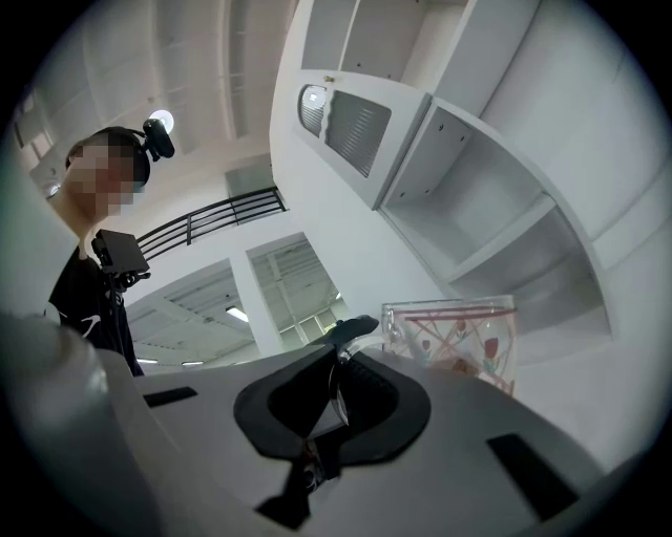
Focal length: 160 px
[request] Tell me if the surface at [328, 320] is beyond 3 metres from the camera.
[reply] Yes.
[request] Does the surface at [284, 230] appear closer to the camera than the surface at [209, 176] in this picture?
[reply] Yes.
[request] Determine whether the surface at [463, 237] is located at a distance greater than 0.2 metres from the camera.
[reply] Yes.
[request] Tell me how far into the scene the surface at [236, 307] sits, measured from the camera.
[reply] About 2.81 metres.
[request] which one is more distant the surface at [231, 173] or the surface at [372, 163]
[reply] The surface at [231, 173].
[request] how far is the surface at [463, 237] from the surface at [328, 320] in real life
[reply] About 6.09 metres.
